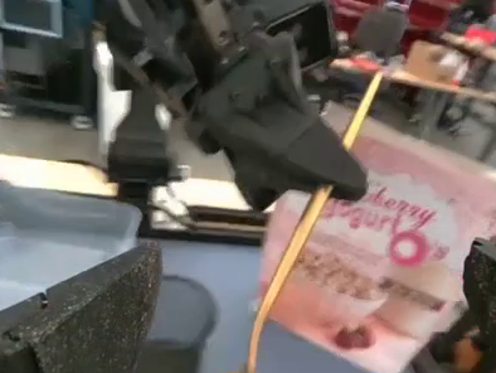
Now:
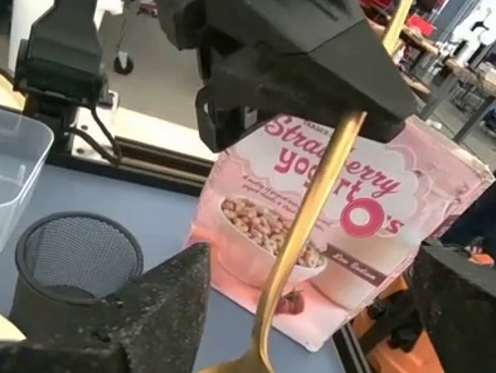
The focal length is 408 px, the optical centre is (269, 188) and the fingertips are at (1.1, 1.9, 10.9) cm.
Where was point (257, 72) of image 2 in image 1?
[259, 167]
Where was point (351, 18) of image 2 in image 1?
[309, 119]
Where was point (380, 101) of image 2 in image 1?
[335, 179]
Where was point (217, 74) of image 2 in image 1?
[238, 170]
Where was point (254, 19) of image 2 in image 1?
[241, 141]
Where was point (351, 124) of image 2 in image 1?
[322, 193]
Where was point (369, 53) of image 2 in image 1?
[323, 144]
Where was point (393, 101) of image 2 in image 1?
[346, 177]
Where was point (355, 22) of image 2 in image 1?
[311, 122]
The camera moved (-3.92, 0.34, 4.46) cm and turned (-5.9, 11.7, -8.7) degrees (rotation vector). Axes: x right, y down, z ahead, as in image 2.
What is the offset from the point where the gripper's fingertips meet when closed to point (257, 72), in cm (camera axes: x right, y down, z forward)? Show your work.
In image 1: (259, 167)
Lens distortion: small
With the camera's turn undone = (259, 167) rotated by (5.9, -11.7, 8.7) degrees = (180, 116)
Shift in x = 180 - 257 = -77 px
Pixels from centre = 180 - 269 = -89 px
Depth = (focal length × move right - pixels from centre × move ahead) / shift = (408 × (-3.92) - (-89) × 4.46) / (-77) = (-1599.36 - (-396.94)) / (-77) = -1202.42 / (-77) = 15.6 cm
Right of the camera = (x - centre x) × depth / focal length = (257 - 269) × 15.6 / 408 = -0.5 cm
Down from the camera = (y - centre y) × depth / focal length = (72 - 188) × 15.6 / 408 = -4.4 cm
From the fingertips = (right, down, depth) - fingertips = (-0.5, -4.4, 15.6) - (1.1, 1.9, 10.9) = (-1.6, -6.3, 4.7) cm
Between the fingers? no
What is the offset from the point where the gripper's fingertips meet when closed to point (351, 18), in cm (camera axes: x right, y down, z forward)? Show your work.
In image 1: (309, 119)
Lens distortion: small
With the camera's turn undone = (309, 119) rotated by (5.9, -11.7, 8.7) degrees = (239, 76)
Shift in x = 239 - 351 = -112 px
Pixels from centre = 239 - 269 = -30 px
Depth = (focal length × move right - pixels from centre × move ahead) / shift = (408 × (-3.92) - (-30) × 4.46) / (-112) = (-1599.36 - (-133.8)) / (-112) = -1465.56 / (-112) = 13.1 cm
Right of the camera = (x - centre x) × depth / focal length = (351 - 269) × 13.1 / 408 = 2.6 cm
Down from the camera = (y - centre y) × depth / focal length = (18 - 188) × 13.1 / 408 = -5.5 cm
From the fingertips = (right, down, depth) - fingertips = (2.6, -5.5, 13.1) - (1.1, 1.9, 10.9) = (1.5, -7.4, 2.2) cm
Between the fingers? no
